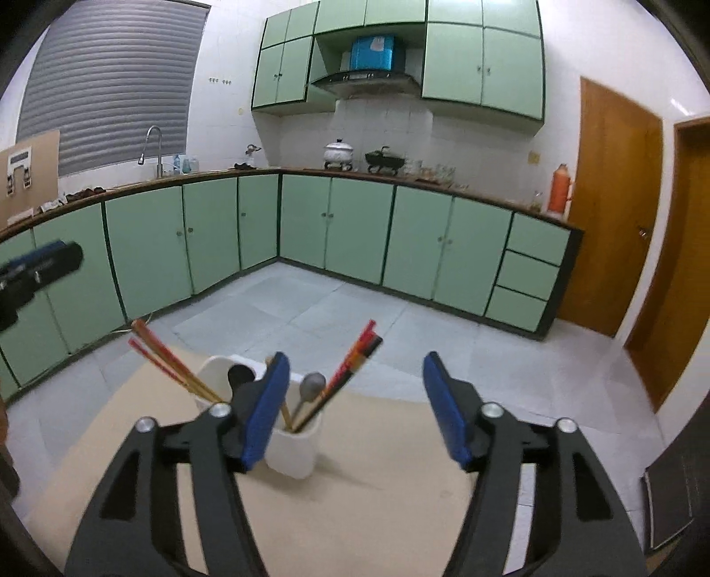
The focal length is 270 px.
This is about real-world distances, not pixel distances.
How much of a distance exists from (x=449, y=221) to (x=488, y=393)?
999 mm

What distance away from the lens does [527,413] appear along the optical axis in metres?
0.984

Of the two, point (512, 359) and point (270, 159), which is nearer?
point (512, 359)

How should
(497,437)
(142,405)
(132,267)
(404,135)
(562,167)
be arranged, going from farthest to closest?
1. (404,135)
2. (562,167)
3. (132,267)
4. (142,405)
5. (497,437)

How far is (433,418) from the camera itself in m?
0.394

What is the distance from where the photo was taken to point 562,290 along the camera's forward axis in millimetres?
1324

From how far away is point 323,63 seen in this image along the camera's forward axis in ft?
5.550

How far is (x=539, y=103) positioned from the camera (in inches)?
41.41

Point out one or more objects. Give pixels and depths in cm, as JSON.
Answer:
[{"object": "holder", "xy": [293, 452], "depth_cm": 24.6}, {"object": "metal spoon", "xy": [312, 382], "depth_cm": 28.1}]

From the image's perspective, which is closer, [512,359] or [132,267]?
[132,267]

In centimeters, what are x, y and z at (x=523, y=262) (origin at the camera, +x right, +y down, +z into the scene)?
(98.9, -17.3, 139.8)

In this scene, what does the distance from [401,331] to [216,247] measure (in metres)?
1.294

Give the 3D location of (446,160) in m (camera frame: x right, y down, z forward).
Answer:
(0.697, -1.015, 1.870)

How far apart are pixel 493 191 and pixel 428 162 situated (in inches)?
21.90

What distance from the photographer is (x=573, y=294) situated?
5.687 ft

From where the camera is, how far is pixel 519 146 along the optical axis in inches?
61.38

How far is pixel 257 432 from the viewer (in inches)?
3.02

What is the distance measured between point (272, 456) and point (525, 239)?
1.608 metres
